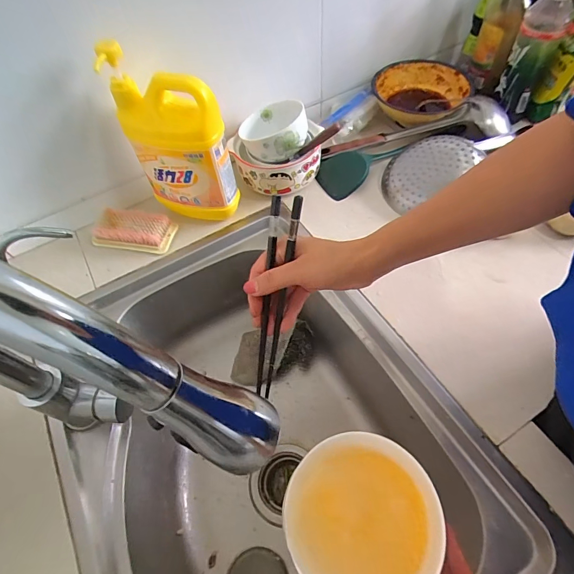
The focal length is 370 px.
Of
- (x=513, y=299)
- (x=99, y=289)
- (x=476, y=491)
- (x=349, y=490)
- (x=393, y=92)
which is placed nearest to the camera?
(x=349, y=490)

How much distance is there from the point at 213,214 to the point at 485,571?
1.791 feet

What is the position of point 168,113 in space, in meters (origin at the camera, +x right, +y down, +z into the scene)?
(-0.147, -0.213, 0.455)

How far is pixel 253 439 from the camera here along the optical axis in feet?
0.755

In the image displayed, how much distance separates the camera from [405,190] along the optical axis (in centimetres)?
57.5

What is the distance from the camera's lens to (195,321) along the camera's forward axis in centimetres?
66.8

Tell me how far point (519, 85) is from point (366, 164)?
29.5 centimetres

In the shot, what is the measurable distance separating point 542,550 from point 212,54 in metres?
0.950

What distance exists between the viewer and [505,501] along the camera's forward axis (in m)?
0.382

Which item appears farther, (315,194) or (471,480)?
(315,194)

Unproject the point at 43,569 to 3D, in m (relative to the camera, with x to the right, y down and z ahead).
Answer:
(-0.252, 0.291, 0.381)

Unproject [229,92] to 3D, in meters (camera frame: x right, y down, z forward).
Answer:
(-0.152, -0.520, 0.985)

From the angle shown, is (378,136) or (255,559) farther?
(378,136)

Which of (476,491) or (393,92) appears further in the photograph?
(393,92)

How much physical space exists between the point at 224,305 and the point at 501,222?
0.473m

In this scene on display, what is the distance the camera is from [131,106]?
46.4cm

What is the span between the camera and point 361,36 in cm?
72.8

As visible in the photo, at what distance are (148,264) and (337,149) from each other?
0.379 metres

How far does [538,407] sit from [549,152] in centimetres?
28.2

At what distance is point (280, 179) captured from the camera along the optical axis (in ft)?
1.904

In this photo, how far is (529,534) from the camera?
0.364 m

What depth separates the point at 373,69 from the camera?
831 mm

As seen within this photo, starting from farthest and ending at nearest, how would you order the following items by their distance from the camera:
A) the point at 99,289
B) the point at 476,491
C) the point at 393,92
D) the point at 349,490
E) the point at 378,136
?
the point at 393,92, the point at 378,136, the point at 99,289, the point at 476,491, the point at 349,490
